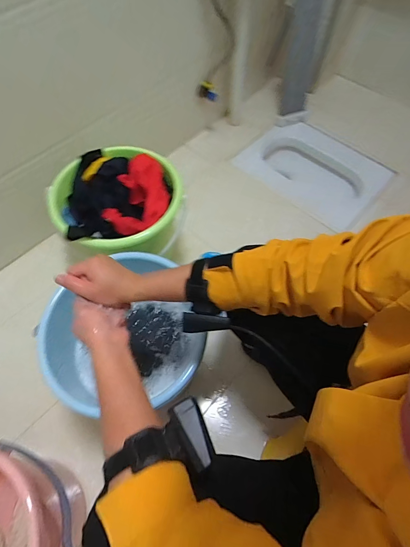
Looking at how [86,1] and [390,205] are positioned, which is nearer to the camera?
[86,1]

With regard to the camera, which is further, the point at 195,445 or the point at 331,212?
the point at 331,212

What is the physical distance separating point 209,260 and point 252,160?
2.878 feet

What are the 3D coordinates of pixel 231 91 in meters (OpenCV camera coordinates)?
(0.101, -0.680, 1.141)

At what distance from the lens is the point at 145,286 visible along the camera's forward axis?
1.438ft

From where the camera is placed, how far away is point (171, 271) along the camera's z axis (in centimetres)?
44.3

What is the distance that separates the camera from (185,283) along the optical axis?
0.43 m

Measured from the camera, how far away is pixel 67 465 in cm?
75.3

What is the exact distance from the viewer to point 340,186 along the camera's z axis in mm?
1167

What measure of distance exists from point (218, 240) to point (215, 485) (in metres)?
0.81

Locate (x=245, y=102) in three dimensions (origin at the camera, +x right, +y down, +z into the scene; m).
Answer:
(0.161, -0.683, 1.218)

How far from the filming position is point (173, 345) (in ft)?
2.32

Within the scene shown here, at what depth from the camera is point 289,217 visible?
3.620 ft

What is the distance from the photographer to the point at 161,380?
2.168 feet

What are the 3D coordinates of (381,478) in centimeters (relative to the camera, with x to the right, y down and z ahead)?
(12.5, 14.5, 21.6)

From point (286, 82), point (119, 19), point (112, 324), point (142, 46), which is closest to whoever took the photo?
point (112, 324)

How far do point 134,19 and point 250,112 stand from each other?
1.910ft

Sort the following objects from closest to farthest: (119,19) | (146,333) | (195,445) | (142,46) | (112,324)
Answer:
(195,445), (112,324), (146,333), (119,19), (142,46)

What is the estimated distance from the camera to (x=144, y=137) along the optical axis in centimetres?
120.4

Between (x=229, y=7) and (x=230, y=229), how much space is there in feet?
2.36

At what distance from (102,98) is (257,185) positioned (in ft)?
2.02

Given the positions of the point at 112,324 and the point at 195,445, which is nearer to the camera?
the point at 195,445

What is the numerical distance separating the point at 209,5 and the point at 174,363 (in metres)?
0.89
